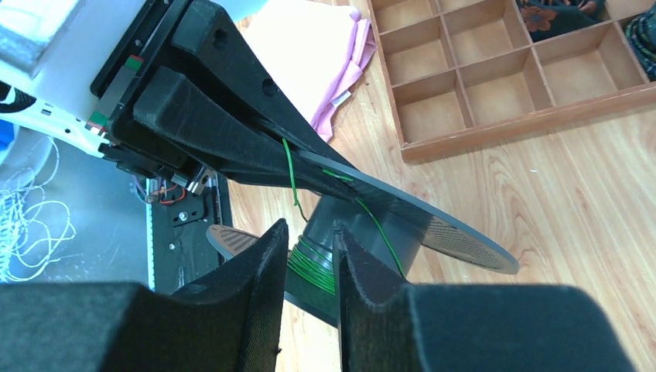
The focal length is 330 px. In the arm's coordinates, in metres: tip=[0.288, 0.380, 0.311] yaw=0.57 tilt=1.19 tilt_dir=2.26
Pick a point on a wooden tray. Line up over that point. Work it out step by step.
Wooden tray: pixel (486, 87)
Going straight down, the gripper lands at: (387, 266)
Offset right in the image ~ 0.142 m
Offset up in the image ~ 0.227 m
Image right, in the arm's axes = (cos(yaw), sin(yaw)) = (cos(0.57), sin(0.57)) = (0.842, 0.540)
Image up, in the arm's axes = (-sin(yaw), cos(yaw)) = (-0.540, 0.842)
Move = offset right * image right + offset up * image up = 0.142 * (0.842, 0.540) + 0.227 * (-0.540, 0.842) = (-0.003, 0.268) m
Goal = tip + move = (0.288, 0.380) + (-0.003, 0.268) = (0.285, 0.648) m
Length of the move = sqrt((-0.003)**2 + 0.268**2) = 0.268 m
Lined up to begin with (within 0.02 m)? 0.268 >= 0.02, so no
